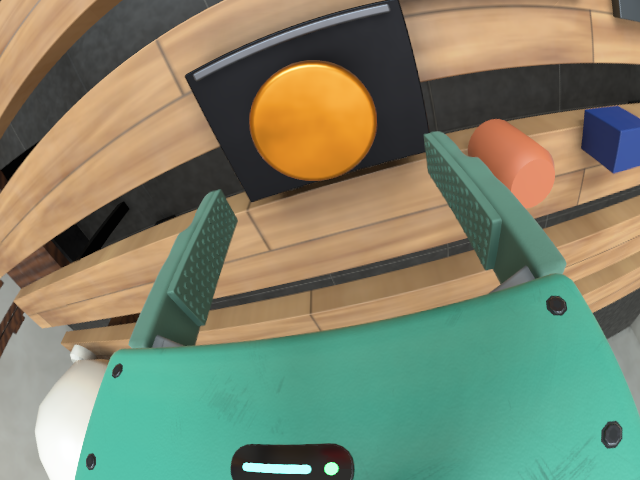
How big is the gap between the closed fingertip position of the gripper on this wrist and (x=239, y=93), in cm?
11.6

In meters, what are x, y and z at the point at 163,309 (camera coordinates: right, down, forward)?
(-0.054, 0.024, 0.090)

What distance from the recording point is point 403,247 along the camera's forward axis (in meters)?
0.361

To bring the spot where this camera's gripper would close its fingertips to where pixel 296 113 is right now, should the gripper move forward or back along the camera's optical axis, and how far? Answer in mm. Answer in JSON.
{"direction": "forward", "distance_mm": 20}

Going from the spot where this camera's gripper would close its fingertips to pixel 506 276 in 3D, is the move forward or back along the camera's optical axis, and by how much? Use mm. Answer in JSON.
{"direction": "back", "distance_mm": 66}

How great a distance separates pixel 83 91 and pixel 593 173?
150.6 centimetres

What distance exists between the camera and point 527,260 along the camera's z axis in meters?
0.062

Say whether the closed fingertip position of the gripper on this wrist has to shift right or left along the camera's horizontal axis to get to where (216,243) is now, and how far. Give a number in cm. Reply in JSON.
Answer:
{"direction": "left", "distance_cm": 5.0}

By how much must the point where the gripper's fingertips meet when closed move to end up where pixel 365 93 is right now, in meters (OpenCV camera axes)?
(0.025, -0.055, 0.012)

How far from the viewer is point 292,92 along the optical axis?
0.155m

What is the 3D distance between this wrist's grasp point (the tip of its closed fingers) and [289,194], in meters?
0.178

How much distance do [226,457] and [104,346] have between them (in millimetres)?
816

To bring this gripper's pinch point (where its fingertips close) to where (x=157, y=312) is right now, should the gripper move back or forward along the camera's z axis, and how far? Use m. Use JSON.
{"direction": "back", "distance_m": 0.057}

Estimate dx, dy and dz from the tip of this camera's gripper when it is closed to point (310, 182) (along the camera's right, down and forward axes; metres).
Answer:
(-0.010, -0.019, 0.108)

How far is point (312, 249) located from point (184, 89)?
9.24 inches

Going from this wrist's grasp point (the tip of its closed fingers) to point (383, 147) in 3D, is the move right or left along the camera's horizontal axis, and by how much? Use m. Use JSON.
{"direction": "right", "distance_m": 0.051}

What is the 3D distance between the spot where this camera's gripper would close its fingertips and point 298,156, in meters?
0.048

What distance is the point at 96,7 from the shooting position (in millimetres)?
167

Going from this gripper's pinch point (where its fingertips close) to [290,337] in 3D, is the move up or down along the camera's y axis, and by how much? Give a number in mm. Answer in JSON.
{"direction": "down", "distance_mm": 49}

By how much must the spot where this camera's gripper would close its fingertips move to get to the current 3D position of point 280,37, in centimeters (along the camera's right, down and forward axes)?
(-2.9, -10.8, 2.3)
